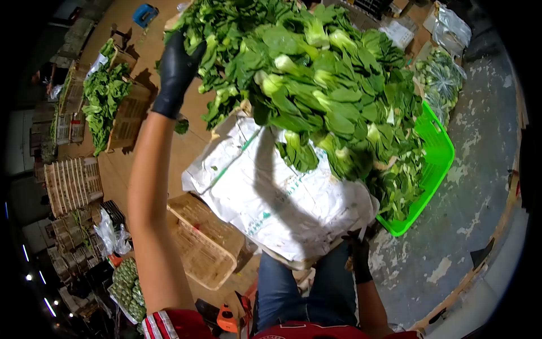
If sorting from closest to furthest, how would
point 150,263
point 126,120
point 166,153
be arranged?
point 150,263
point 166,153
point 126,120

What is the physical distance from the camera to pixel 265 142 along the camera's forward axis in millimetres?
654

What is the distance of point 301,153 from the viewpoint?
590 mm

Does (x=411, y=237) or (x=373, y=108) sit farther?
(x=411, y=237)

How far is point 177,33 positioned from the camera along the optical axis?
187 millimetres

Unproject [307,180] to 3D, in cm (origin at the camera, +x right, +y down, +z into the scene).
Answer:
(14.8, 4.4, 66.3)

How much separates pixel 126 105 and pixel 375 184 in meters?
1.861

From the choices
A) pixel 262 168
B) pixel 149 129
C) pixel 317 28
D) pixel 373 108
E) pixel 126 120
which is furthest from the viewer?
pixel 126 120

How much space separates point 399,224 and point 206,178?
1044 millimetres

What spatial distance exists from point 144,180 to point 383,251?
123.8 cm

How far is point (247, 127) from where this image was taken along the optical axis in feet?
2.157

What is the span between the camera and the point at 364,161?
1.903ft

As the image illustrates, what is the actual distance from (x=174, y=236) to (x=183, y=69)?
140.6cm

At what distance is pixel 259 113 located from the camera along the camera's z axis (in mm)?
522

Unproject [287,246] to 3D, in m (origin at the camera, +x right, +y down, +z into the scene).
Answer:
(0.079, 0.330, 0.697)

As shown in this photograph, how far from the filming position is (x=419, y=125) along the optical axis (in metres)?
0.820

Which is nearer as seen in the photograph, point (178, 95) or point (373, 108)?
point (178, 95)

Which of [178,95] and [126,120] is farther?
[126,120]

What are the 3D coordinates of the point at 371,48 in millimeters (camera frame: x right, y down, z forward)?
(374, -440, 432)

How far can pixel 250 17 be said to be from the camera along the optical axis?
47.6cm

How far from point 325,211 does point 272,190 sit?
23.1cm

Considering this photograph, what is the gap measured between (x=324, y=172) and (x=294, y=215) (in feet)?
0.688

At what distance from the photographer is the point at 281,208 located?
27.26 inches
